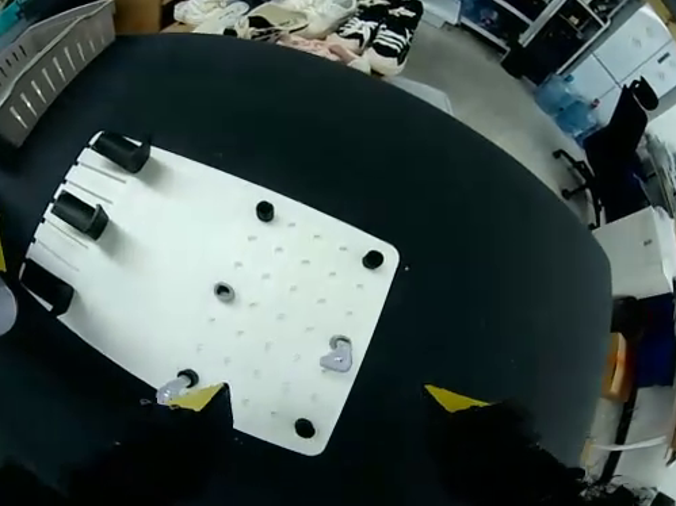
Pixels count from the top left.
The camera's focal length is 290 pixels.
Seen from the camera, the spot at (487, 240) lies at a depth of 24 centimeters.
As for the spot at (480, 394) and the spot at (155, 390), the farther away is the spot at (480, 394).
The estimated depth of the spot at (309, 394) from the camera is 17 centimeters.
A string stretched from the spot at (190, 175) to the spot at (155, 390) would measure 16 centimeters.
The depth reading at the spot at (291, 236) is 19 centimeters.
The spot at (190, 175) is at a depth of 19 centimeters.
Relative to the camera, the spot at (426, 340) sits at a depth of 20 centimeters.
